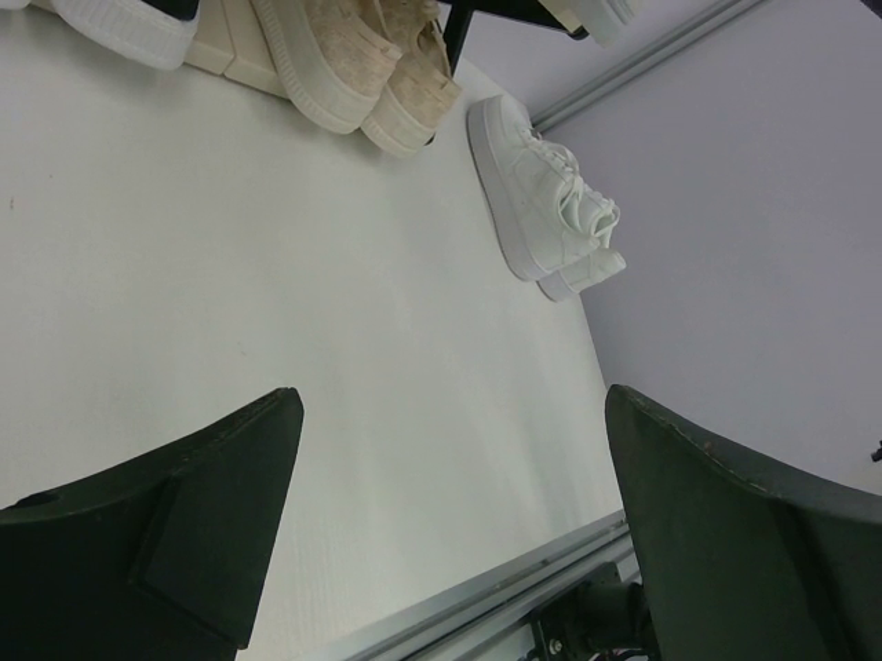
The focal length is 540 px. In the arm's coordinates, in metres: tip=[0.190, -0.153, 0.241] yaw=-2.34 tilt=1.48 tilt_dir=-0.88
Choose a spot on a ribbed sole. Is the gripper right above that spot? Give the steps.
Ribbed sole: at (295, 51)
Spot straight below the gripper: (116, 520)
Offset right in the picture ~ -0.003 m
Offset up in the picture ~ 0.352 m
Picture right, in the arm's axes = (cos(yaw), sin(yaw)) = (cos(-2.34), sin(-2.34)) = (-0.696, -0.718)
Picture up, in the arm's axes = (-sin(yaw), cos(yaw)) = (0.718, -0.696)
Move = offset right * picture right + offset up * picture up = -0.003 * (-0.696, -0.718) + 0.352 * (0.718, -0.696) = (0.255, -0.243) m
Target = tip + move = (0.190, -0.153) + (0.255, -0.243) = (0.445, -0.396) m
Length of the move = sqrt(0.255**2 + (-0.243)**2) = 0.352 m
Lined up (within 0.02 m)? 0.352 >= 0.02, so no
